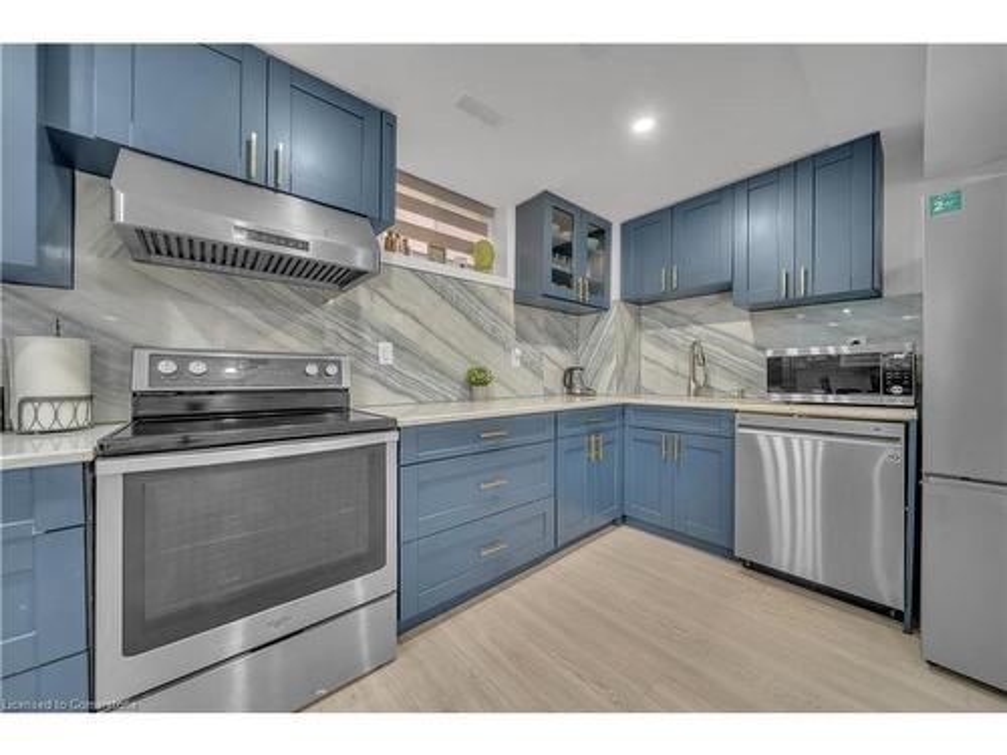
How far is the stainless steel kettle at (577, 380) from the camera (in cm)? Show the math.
Opposite edges: (564, 390), (594, 390)
Real size ≈ 24.9 cm
Apparent size = 594 − 564 = 30 px
Focal length ≈ 390 px
Distance = focal length × real size / apparent size = 390 × 24.9 / 30 = 323.7 cm
